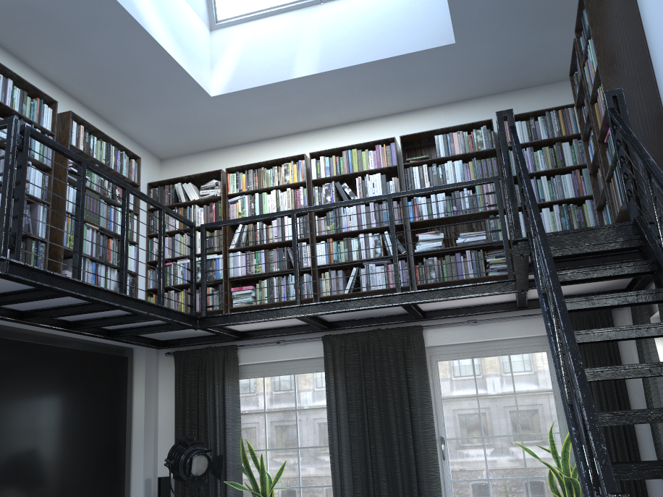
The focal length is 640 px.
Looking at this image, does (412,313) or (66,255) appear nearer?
(66,255)

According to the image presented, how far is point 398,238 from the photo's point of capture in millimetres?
6095

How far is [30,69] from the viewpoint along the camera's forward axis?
204 inches

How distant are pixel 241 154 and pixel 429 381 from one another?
9.99ft

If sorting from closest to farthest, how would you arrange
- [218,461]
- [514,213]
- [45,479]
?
[514,213], [45,479], [218,461]

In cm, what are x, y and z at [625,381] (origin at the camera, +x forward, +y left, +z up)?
(527, -239, -108)

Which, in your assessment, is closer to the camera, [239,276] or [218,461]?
[218,461]

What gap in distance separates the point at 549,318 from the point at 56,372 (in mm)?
3997

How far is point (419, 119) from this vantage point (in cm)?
634

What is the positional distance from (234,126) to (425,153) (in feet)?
6.34

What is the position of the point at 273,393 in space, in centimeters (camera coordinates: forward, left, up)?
(623, 56, -141)

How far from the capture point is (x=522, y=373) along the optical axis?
5.64 metres

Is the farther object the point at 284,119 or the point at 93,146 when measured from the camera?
the point at 284,119

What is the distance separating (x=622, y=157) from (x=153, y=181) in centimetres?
481

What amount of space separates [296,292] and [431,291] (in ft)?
3.60

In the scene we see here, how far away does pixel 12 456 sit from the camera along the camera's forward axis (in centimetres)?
464

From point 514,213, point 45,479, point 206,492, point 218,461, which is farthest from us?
point 206,492

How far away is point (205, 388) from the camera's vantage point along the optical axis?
618 cm

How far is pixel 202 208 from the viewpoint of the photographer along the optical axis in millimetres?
6485

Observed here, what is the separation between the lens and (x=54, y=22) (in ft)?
15.3

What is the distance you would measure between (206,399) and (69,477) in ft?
4.60

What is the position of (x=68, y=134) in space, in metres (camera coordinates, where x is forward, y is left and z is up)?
(5.10, 2.11, 0.91)

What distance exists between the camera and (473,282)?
18.6 ft
